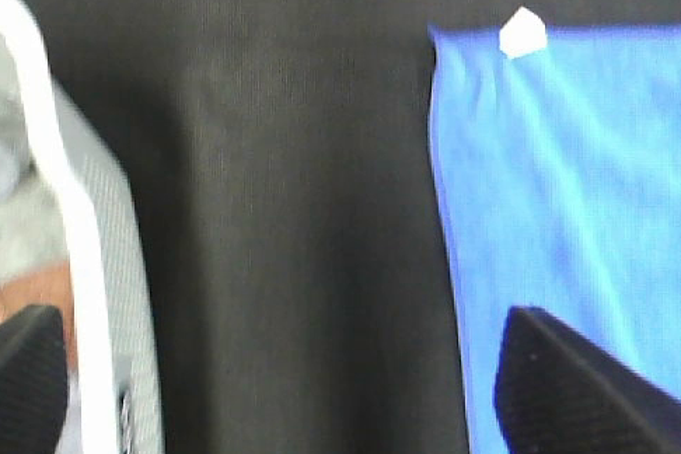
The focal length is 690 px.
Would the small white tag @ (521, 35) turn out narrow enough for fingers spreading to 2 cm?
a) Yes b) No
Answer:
b)
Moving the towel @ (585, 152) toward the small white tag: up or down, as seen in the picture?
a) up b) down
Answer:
a)
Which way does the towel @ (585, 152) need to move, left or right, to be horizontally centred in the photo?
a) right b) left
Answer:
b)
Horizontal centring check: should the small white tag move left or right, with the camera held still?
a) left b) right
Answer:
a)
